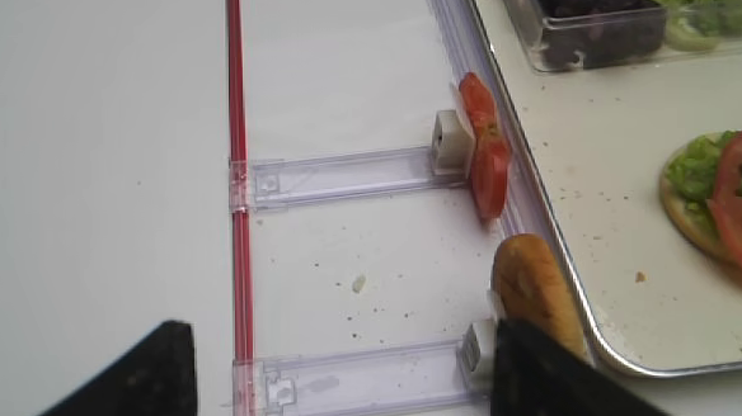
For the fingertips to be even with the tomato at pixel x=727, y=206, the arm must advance twenty-two centimetres.
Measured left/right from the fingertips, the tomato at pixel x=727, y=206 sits twenty-two centimetres to the right.
